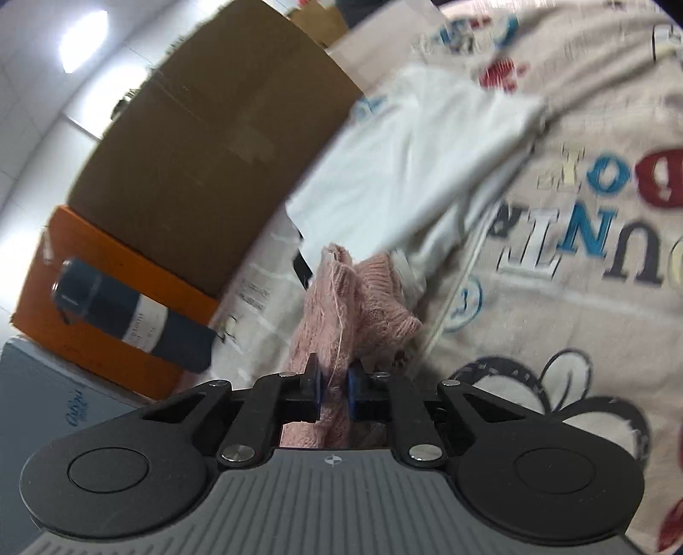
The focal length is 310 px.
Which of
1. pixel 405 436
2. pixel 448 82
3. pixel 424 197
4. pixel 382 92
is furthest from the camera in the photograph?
pixel 382 92

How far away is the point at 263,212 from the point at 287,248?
118 millimetres

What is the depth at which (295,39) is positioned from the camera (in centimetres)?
38.2

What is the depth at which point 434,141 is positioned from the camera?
22.9 cm

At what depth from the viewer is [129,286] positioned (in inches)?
13.22

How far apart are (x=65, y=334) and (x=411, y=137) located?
502 mm

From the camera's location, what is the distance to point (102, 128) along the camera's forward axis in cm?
271.5

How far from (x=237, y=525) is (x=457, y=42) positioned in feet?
1.50

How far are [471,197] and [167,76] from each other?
407 millimetres

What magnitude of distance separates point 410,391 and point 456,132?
21.4 centimetres

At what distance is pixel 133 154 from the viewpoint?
337 mm

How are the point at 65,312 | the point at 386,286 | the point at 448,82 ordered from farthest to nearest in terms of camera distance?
the point at 65,312 > the point at 448,82 > the point at 386,286

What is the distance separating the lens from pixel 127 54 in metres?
2.60

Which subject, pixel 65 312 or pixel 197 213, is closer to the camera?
pixel 65 312

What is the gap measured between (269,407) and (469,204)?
18.0 cm

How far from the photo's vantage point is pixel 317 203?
0.32 meters

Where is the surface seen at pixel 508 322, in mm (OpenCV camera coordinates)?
(93, 20, 148)

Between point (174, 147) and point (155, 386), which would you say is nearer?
point (174, 147)

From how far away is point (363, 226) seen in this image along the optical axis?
0.796 ft

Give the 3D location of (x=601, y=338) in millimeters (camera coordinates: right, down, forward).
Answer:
(125, 25, 106)

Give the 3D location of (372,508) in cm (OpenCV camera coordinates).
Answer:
(0.7, 3.8, 4.4)

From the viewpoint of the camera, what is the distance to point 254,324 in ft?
1.12

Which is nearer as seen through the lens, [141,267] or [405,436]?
[405,436]
